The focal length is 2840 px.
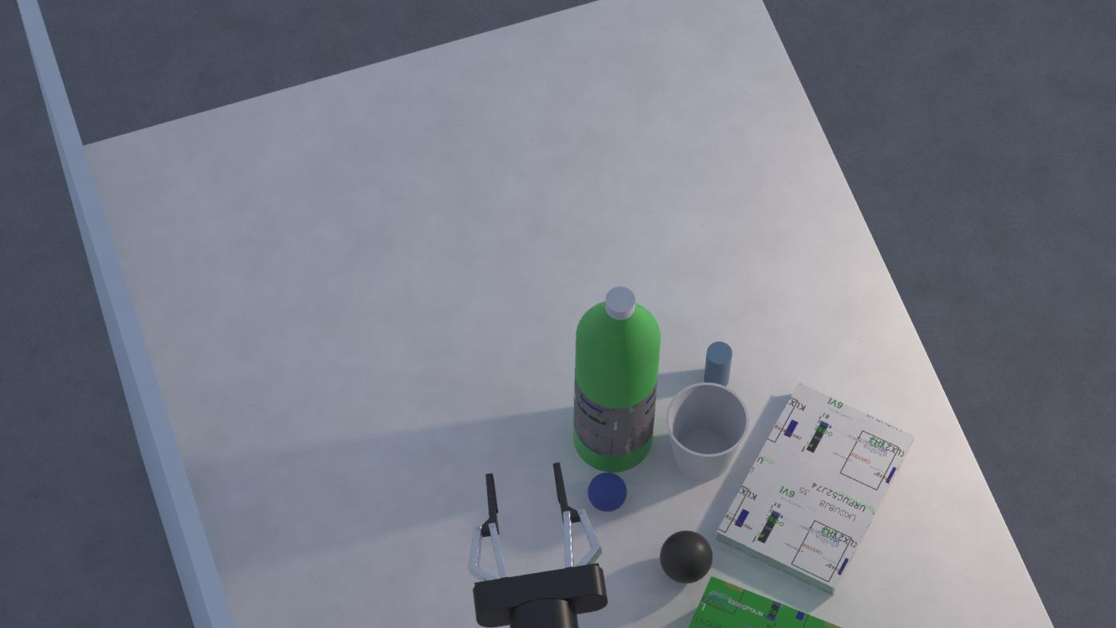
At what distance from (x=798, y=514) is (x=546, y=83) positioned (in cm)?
63.3

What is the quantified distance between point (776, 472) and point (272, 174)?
69.3cm

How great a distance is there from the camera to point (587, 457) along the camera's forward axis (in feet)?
10.216

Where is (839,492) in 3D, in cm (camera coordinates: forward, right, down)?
(309.1, 30.6, 19.4)

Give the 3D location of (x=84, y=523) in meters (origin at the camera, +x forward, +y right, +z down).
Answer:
(3.990, -0.664, 0.295)

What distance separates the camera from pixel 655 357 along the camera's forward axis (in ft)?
9.632

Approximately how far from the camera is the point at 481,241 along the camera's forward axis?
326.4cm

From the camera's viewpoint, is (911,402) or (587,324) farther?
(911,402)

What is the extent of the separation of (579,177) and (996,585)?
2.233ft

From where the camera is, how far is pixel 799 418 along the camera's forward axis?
3.134 meters

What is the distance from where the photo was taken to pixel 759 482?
3.096 metres

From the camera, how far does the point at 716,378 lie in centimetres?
314.8

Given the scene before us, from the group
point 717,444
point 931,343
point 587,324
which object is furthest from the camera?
point 931,343

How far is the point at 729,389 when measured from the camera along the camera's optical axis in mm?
3076

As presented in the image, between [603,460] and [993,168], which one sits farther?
[993,168]

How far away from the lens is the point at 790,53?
4384 mm

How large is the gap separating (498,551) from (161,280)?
1.997 feet
